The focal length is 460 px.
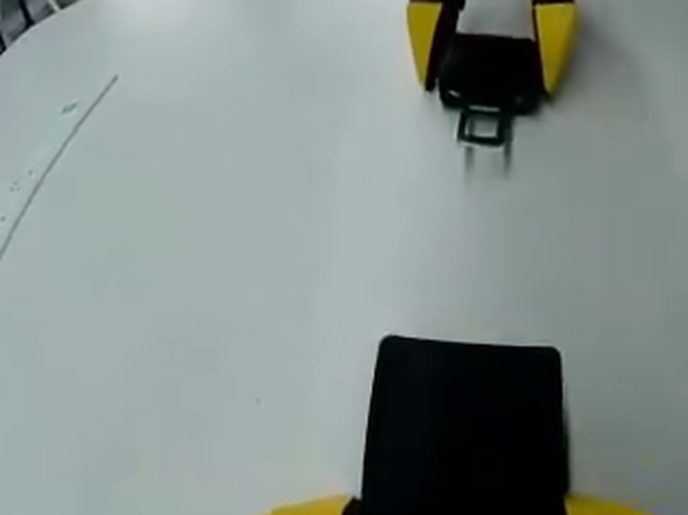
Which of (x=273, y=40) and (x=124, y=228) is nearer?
(x=124, y=228)

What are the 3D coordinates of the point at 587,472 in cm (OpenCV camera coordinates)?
(6.9, 6.4, 11.0)

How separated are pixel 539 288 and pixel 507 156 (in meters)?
0.070

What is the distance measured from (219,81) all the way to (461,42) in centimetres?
16.2

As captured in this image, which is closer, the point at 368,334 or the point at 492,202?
the point at 368,334

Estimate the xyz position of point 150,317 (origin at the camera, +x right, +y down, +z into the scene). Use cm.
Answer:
(-8.3, 2.3, 18.1)

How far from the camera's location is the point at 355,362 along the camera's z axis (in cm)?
15.0

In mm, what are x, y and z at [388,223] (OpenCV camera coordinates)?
(18, -13, 182)

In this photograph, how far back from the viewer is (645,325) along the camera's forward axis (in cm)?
13.2

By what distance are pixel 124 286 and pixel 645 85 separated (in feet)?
0.974

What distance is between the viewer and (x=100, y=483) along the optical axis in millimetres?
142

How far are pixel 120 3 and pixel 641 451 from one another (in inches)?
29.67

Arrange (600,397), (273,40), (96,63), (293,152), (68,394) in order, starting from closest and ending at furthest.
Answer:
(600,397) < (68,394) < (293,152) < (273,40) < (96,63)

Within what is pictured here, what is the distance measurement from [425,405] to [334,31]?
0.280 metres

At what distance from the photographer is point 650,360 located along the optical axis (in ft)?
0.410

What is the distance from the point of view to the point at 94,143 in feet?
0.930

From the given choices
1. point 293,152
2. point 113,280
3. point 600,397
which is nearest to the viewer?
point 600,397

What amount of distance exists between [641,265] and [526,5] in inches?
9.56

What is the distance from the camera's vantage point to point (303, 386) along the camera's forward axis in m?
0.149

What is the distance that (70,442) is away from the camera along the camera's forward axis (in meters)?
0.155

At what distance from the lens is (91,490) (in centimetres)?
14.1

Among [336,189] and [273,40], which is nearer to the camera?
[336,189]

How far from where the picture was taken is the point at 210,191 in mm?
218
